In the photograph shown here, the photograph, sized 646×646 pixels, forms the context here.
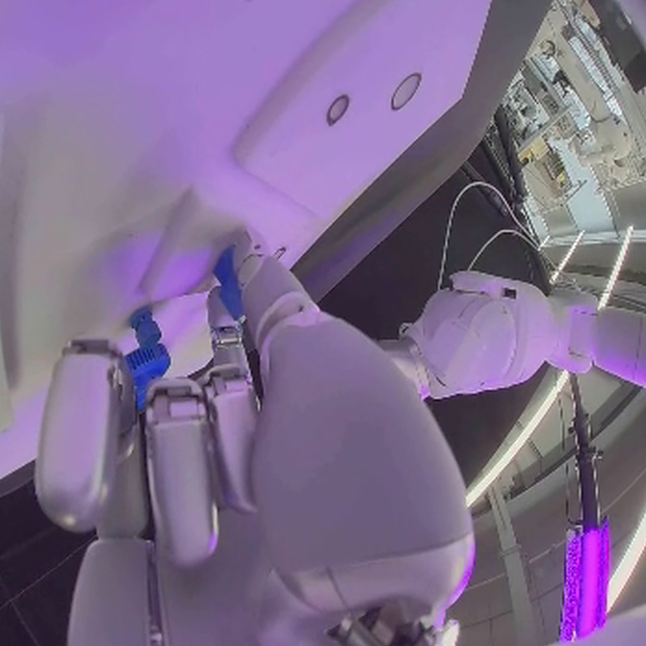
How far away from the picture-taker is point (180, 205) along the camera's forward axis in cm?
8.2

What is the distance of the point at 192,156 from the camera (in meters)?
0.070

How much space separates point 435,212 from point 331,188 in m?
0.556

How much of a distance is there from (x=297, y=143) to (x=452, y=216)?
0.616 metres

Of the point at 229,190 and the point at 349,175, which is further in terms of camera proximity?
the point at 349,175

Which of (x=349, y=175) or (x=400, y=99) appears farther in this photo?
(x=349, y=175)

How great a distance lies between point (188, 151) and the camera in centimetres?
6.7

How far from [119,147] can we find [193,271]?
0.074 meters

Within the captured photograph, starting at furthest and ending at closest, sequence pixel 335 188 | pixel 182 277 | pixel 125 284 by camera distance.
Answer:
pixel 335 188 → pixel 182 277 → pixel 125 284

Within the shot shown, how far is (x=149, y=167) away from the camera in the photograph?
6.0 centimetres

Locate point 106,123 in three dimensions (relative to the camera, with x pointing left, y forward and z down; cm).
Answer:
(4.9, 3.8, -4.0)

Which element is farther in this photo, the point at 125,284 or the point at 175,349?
the point at 175,349

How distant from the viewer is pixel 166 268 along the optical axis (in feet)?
0.317

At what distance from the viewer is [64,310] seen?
0.207 feet

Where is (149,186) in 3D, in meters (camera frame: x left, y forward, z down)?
(0.055, 0.065, -0.037)

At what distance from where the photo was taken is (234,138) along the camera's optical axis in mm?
77

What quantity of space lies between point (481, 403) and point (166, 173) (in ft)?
4.351

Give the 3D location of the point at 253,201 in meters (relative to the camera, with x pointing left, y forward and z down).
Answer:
(0.032, 0.114, -0.048)

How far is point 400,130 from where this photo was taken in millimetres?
159

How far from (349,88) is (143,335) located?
0.138 metres

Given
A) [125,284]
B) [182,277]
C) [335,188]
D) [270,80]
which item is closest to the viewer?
[270,80]

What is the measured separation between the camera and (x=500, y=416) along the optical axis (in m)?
1.077

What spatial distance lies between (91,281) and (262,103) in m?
0.082
